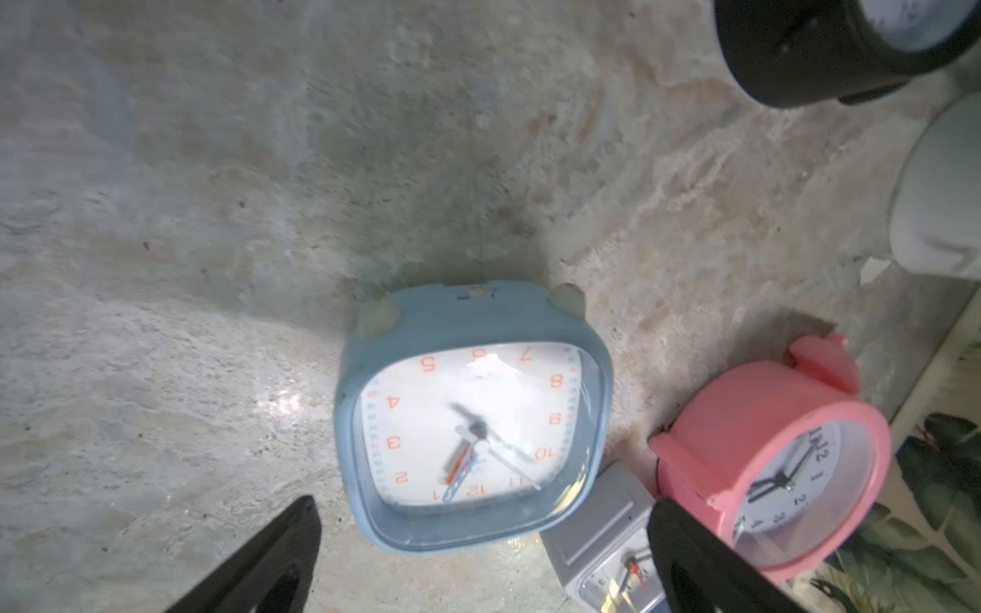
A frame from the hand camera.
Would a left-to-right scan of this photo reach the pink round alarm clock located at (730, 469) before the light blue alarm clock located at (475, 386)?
no
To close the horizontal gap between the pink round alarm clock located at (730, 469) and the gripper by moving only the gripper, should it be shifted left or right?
right
